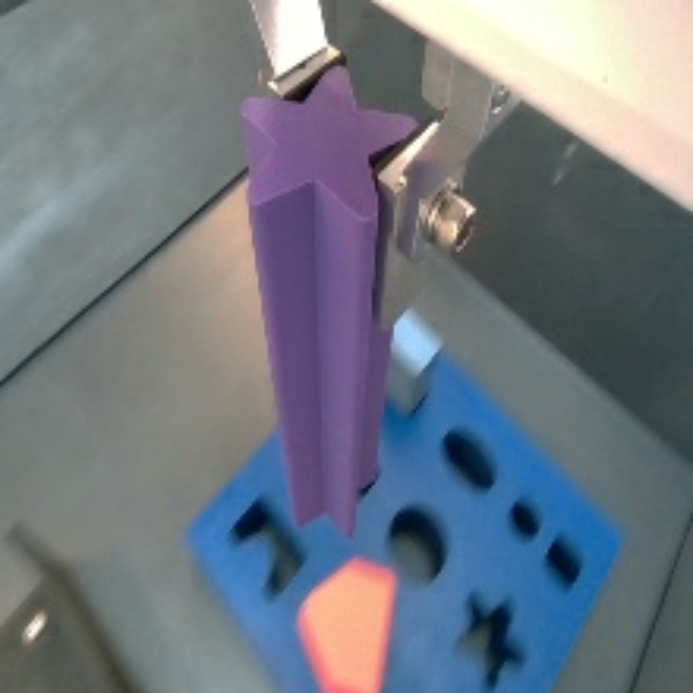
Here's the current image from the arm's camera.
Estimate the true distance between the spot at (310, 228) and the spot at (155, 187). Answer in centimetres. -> ~45.3 centimetres.
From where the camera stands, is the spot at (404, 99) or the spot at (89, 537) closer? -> The spot at (89, 537).
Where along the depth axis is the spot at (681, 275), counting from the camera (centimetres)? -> ~38.7 centimetres.
